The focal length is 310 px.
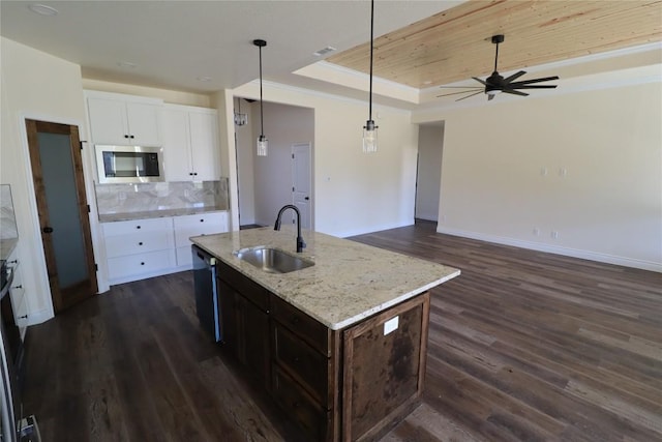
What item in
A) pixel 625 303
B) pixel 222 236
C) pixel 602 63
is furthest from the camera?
pixel 602 63

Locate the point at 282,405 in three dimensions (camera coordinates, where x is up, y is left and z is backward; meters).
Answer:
(-1.13, 0.30, -1.93)

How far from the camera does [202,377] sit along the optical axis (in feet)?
7.83

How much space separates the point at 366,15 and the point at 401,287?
2070mm

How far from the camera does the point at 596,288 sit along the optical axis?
409 cm

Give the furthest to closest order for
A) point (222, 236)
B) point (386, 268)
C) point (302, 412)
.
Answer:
point (222, 236) > point (386, 268) > point (302, 412)

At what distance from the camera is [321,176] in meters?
6.18

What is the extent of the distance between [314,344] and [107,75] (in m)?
4.35

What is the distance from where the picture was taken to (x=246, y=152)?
25.8 feet

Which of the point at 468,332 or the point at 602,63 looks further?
the point at 602,63

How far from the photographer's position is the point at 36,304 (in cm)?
315

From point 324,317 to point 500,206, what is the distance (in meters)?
6.07

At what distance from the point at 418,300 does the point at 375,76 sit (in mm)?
4858

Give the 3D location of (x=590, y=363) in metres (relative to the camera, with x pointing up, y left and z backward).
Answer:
(-1.16, -2.11, -2.56)

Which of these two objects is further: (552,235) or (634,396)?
(552,235)

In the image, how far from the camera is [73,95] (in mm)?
3523

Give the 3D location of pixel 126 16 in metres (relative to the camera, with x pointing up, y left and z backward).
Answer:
(1.56, 1.55, -2.38)

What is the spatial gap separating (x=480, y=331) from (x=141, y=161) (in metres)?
4.64

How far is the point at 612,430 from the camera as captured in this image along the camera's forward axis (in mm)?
1921

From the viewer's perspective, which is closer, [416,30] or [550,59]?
[416,30]

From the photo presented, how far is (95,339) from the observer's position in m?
2.89

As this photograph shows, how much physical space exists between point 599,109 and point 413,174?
3.82 meters

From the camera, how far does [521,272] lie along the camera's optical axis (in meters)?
4.68
